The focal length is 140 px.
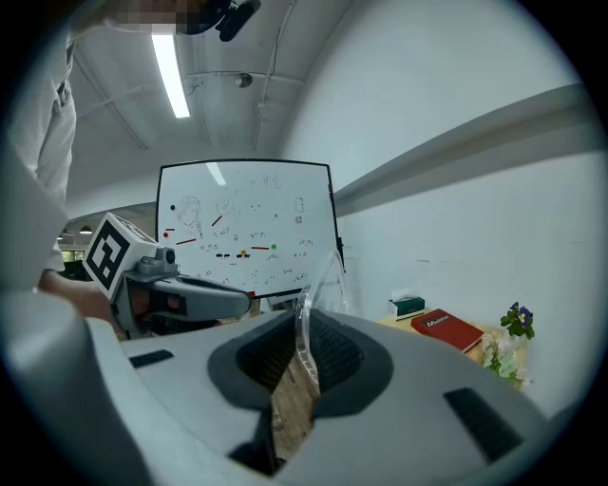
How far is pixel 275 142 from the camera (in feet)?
8.066

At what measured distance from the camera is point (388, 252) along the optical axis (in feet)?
2.588

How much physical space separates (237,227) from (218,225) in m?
0.118

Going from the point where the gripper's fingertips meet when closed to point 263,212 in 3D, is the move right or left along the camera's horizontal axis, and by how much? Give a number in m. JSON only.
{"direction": "left", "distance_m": 0.231}

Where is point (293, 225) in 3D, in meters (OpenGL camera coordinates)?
(-0.061, 0.093, -0.902)

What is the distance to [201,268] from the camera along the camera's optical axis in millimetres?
715

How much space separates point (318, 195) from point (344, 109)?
25.09 inches

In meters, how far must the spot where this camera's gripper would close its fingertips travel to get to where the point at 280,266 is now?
0.774

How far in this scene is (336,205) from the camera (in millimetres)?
1253

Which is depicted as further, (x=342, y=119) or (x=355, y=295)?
(x=355, y=295)

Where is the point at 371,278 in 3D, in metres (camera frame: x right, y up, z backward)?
(0.483, -0.270, -0.921)

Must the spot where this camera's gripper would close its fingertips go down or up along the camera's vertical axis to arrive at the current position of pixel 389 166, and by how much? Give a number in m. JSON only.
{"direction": "up", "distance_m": 0.420}

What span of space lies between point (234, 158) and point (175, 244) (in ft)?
8.540

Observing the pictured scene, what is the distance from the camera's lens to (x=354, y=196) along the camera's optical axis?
101.6 cm

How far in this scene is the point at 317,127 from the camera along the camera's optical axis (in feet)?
3.621

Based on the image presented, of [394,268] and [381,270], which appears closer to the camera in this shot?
[394,268]

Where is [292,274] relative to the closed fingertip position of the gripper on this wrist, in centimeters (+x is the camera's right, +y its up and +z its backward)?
(-5.9, -16.6, -77.4)

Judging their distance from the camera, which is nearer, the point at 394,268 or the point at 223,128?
the point at 394,268

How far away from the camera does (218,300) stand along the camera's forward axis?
123 mm

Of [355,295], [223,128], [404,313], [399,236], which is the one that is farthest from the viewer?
[223,128]

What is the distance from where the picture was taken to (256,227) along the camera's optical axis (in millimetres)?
829

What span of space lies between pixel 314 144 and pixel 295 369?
2079 mm

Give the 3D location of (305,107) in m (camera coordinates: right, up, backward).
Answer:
(0.033, 1.509, -1.282)

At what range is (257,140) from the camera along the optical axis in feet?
7.530

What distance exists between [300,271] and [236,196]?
0.619 meters

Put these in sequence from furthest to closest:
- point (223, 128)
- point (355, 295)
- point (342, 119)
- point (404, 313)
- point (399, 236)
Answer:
point (223, 128) > point (355, 295) > point (342, 119) > point (399, 236) > point (404, 313)

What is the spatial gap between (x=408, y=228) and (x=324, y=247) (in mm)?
524
